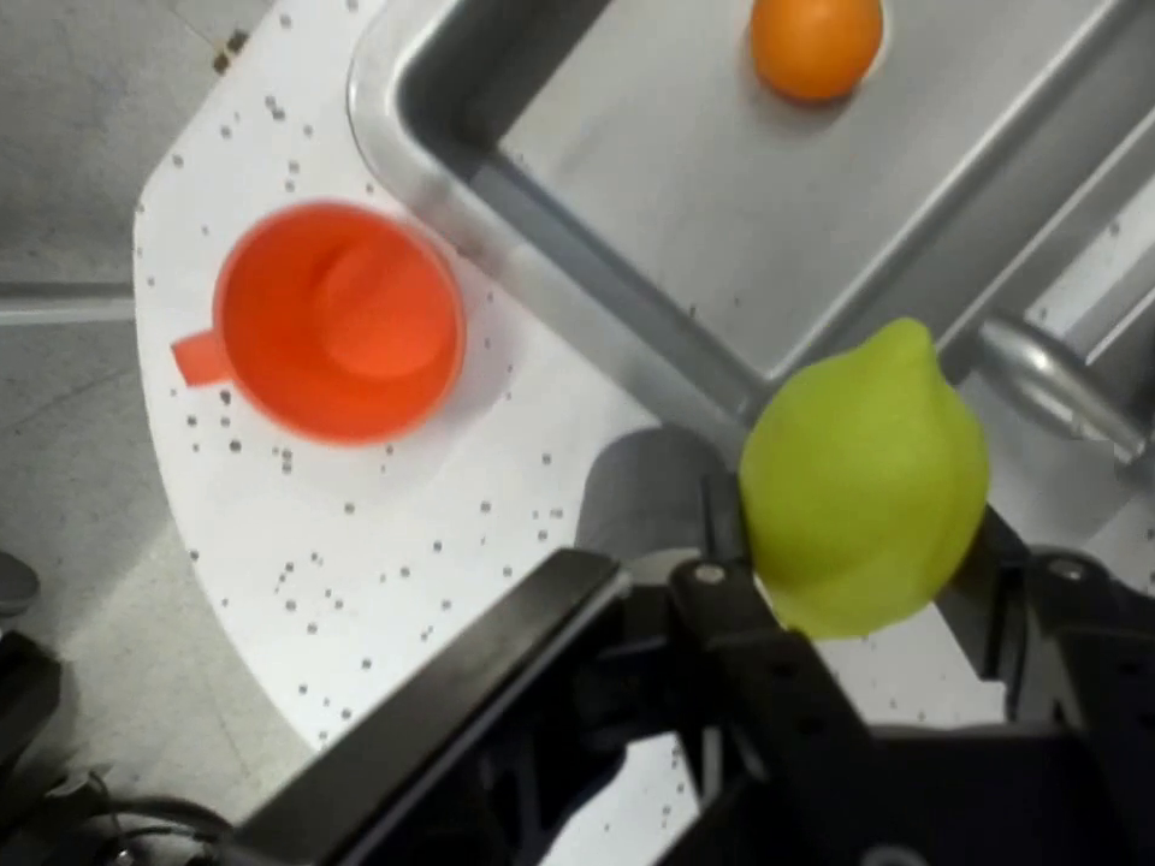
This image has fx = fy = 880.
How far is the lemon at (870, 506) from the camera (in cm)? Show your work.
Real span ≈ 4.5 cm
Opposite edges: (799, 370), (923, 606)
Span in the image = √((923 - 799)² + (606 - 370)²) = 267 px
Distance from the camera = focal length × real span / span in the image = 880 × 4.5 / 267 = 14.8 cm
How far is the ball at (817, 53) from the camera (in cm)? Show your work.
Real span ≈ 3.8 cm
Opposite edges: (750, 53), (878, 53)
Span in the image = 878 - 750 = 128 px
Distance from the camera = focal length × real span / span in the image = 880 × 3.8 / 128 = 26.1 cm
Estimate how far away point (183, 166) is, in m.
0.234
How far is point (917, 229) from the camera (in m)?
0.292
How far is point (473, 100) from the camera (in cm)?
26.9
